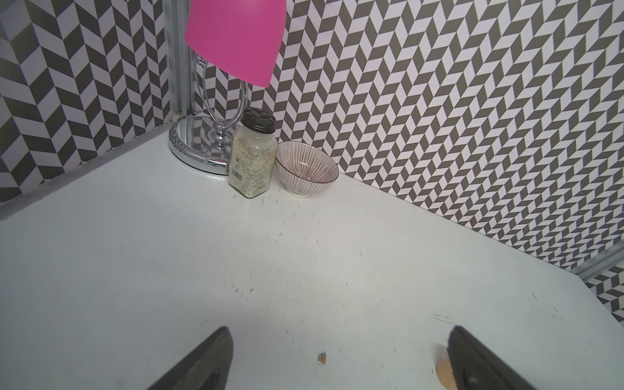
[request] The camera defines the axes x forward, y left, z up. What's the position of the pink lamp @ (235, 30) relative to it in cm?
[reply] (19.0, 8.8, 15.0)
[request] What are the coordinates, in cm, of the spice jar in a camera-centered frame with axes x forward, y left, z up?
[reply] (29.1, 10.8, 8.8)
